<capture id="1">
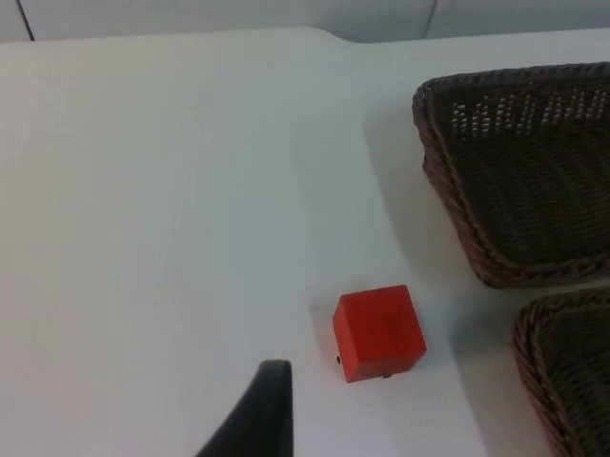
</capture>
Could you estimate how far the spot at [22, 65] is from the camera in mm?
The depth is 533 millimeters.
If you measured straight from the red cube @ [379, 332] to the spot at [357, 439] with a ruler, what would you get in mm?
77 millimeters
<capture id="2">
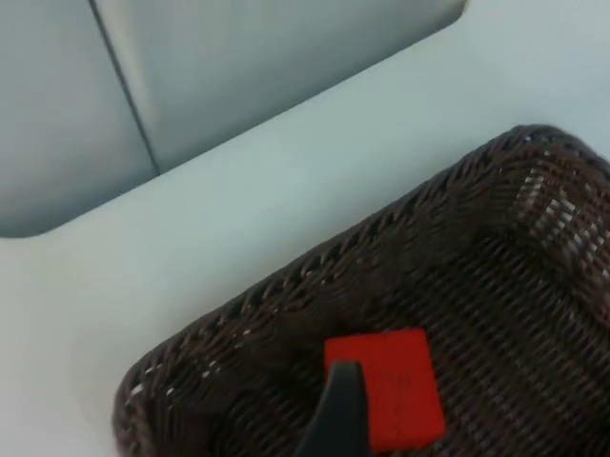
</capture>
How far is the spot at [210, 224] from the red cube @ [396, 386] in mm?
162 millimeters or so.
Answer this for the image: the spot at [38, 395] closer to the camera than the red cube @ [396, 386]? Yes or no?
No
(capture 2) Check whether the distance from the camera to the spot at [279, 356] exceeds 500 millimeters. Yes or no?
No
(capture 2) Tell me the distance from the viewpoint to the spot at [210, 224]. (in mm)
Depth: 369 millimeters.
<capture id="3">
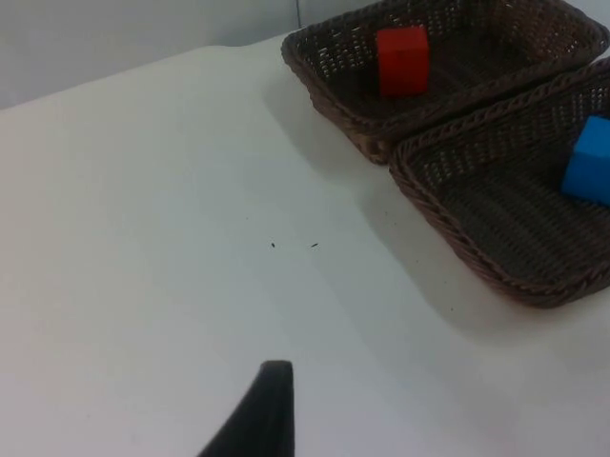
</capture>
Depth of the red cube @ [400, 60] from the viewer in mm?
That's 581 millimeters.
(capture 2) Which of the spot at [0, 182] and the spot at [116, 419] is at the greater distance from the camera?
I think the spot at [0, 182].
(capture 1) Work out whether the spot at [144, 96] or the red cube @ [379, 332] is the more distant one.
It would be the spot at [144, 96].
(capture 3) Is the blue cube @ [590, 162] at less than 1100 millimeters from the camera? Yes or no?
Yes
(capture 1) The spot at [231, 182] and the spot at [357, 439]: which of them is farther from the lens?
The spot at [231, 182] is more distant.
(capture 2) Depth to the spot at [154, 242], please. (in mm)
Approximately 363 millimeters.
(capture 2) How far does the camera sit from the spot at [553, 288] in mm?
Close to 349 millimeters.
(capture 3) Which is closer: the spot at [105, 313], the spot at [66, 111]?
The spot at [105, 313] is the nearer one.
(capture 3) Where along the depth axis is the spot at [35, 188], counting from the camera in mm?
Looks like 596 millimeters.
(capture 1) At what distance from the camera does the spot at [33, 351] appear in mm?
Roughly 408 millimeters.
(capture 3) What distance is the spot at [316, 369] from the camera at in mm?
Roughly 438 millimeters from the viewpoint.
